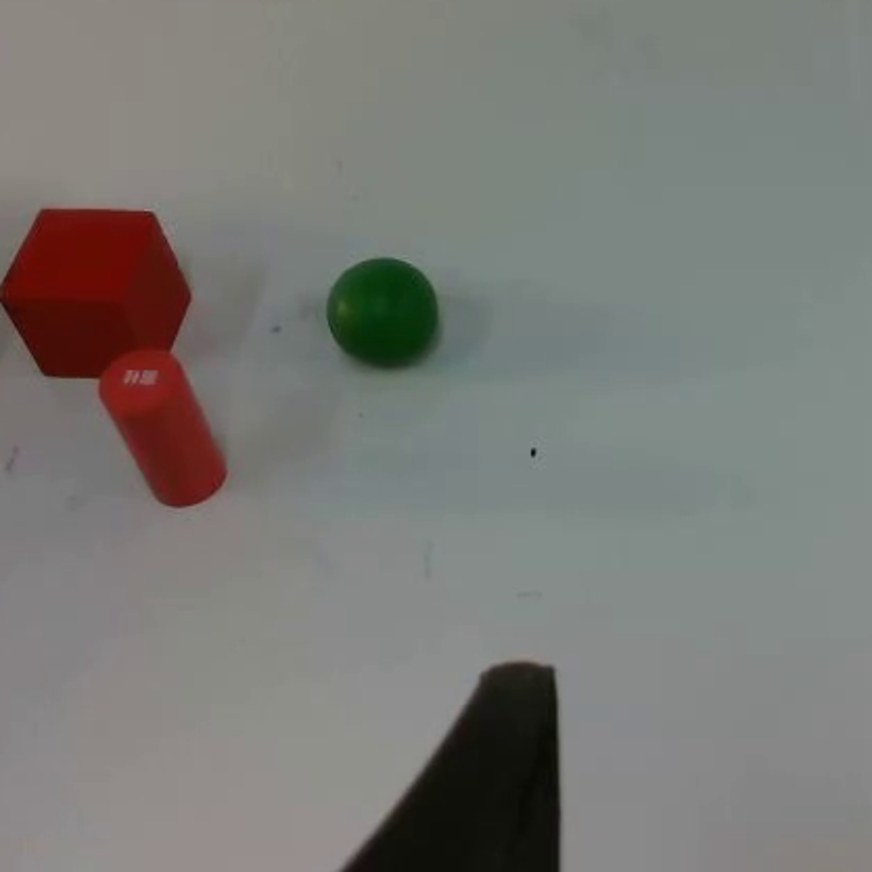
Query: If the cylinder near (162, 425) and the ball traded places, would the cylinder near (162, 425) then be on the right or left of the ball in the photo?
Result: right
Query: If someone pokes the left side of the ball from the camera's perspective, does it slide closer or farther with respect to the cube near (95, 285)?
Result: farther
